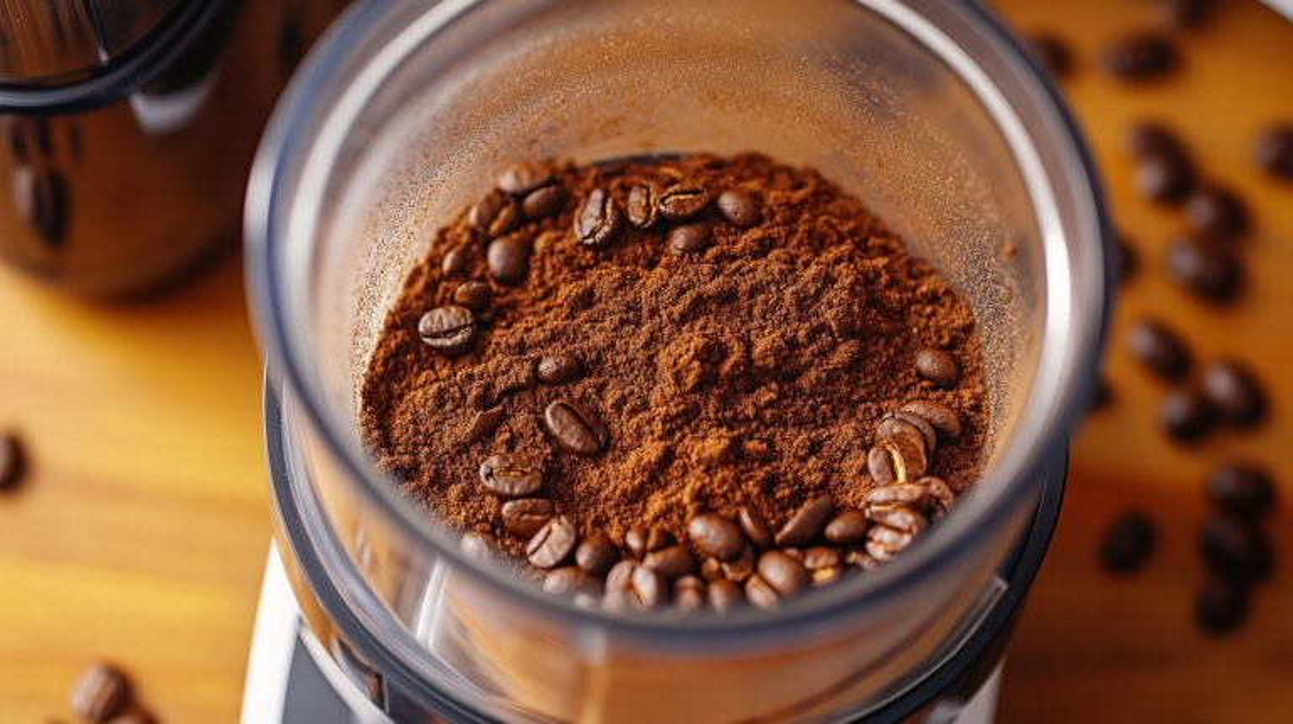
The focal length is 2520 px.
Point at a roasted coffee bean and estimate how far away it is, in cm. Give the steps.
Position in the image: (1204, 270)
Endpoints: (1167, 251), (1239, 287)
Apparent size = √((1239 − 1167)² + (287 − 251)²) = 80 px
Real size ≈ 1.1 cm
Depth = focal length × real size / apparent size = 2520 × 1.1 / 80 = 34.6 cm
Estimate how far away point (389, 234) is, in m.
0.278
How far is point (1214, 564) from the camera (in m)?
0.334
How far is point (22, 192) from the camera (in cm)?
31.8
